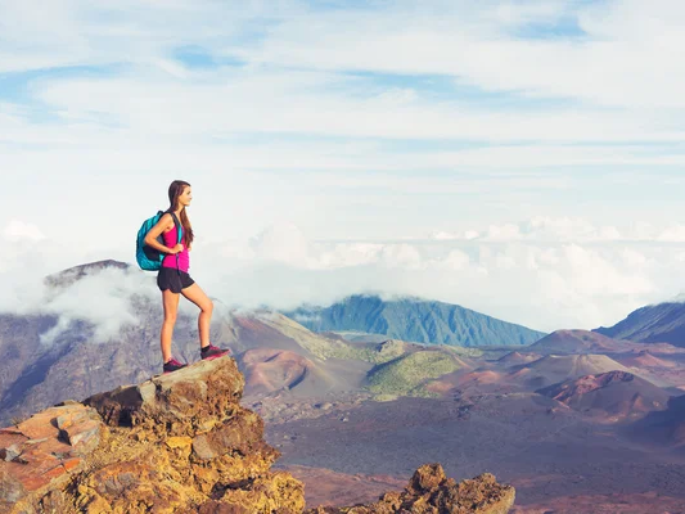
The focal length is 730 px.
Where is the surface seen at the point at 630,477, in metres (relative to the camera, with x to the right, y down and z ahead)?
(26.25, 20.10, 65.82)

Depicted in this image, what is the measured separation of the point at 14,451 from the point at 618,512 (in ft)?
172

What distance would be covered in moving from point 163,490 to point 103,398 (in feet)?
7.79

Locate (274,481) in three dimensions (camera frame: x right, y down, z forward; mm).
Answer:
(-985, 3246, 10504)

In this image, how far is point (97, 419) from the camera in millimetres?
10612

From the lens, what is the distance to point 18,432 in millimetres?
10131

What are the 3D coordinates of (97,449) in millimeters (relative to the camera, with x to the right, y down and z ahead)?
(-3350, 2623, 9938)

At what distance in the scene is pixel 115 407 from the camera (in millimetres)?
10805

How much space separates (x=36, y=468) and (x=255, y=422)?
3332mm

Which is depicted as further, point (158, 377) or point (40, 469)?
point (158, 377)

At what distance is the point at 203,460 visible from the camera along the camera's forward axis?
34.8 ft

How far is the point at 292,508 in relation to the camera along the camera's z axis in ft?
34.4

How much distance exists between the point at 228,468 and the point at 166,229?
3626mm

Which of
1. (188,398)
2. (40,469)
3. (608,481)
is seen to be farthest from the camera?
(608,481)

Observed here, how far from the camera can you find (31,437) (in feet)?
32.7

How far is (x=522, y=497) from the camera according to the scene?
191ft

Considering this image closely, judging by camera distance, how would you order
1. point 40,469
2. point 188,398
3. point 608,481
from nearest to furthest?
point 40,469
point 188,398
point 608,481

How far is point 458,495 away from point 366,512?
1816 millimetres

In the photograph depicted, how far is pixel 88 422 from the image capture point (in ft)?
33.6

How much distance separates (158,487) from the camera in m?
9.35

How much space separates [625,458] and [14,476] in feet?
248

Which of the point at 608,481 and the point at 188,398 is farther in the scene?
the point at 608,481

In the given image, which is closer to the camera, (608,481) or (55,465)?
(55,465)
